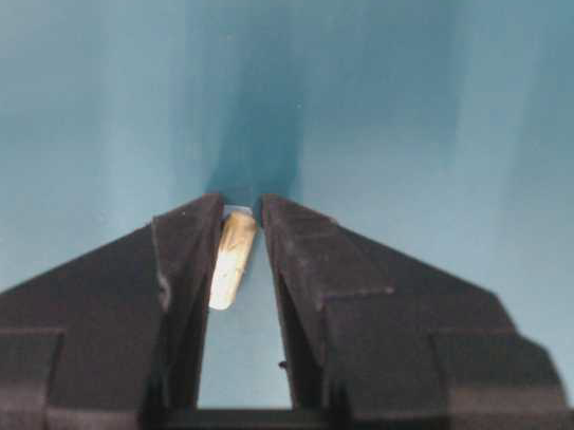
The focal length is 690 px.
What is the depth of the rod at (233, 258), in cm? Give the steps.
True size: about 2.4 cm
Opposite edges: (223, 310), (244, 207)
Apparent size = sqrt((244 - 223)^2 + (310 - 207)^2) = 105 px
Distance from the camera = focal length * true size / apparent size = 690 * 2.4 / 105 = 15.8 cm
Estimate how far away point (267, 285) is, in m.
0.157
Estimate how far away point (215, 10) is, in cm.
13.7
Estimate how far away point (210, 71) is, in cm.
14.1
